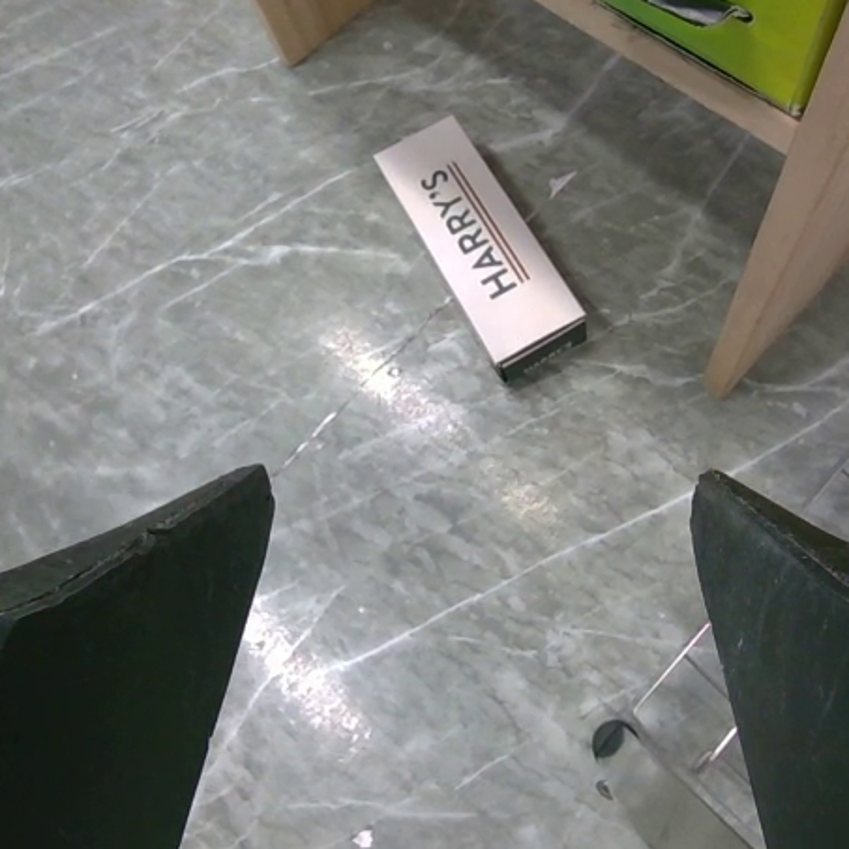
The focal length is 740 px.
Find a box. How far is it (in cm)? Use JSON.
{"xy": [518, 304], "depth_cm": 40.8}
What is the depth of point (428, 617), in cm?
38.9
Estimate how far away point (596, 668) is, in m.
0.371
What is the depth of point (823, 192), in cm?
23.2
